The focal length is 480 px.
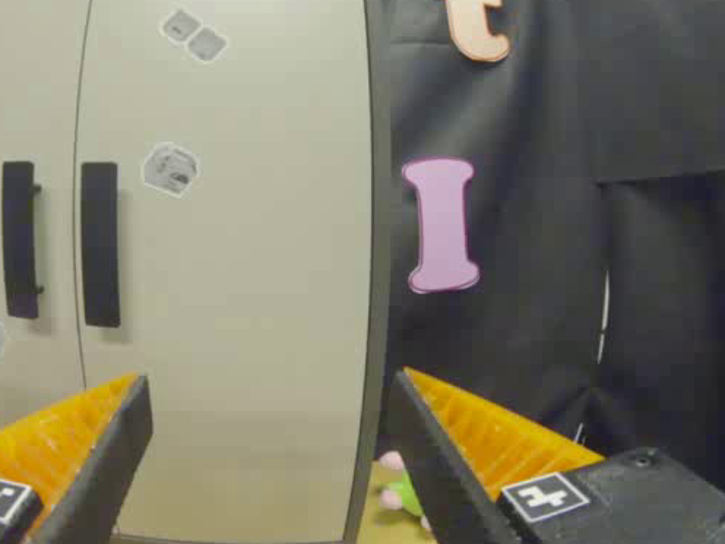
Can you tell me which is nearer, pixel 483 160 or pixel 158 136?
pixel 158 136

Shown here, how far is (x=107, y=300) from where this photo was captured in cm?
32.8

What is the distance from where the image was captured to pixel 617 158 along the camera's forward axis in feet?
3.192

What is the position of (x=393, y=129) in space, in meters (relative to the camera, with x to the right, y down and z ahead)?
(0.073, -0.331, 0.934)

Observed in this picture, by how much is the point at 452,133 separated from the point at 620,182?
0.441 m

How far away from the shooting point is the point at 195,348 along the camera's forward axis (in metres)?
0.381

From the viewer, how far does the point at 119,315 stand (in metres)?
0.333

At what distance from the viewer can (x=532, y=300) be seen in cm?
107.2

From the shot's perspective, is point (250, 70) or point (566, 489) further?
point (250, 70)

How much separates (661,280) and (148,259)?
104.0cm

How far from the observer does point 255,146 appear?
1.186 feet

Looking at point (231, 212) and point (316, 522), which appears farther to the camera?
point (316, 522)

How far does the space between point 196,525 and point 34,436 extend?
432 mm

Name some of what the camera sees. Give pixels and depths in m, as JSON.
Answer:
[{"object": "beige double-door shoe cabinet", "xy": [233, 307], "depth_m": 0.382}]

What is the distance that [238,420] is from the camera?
403mm

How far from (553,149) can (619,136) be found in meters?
0.175

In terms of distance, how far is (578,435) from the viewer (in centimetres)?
117.9

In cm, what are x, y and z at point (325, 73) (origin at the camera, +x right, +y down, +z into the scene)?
(-2.6, -18.8, 36.3)
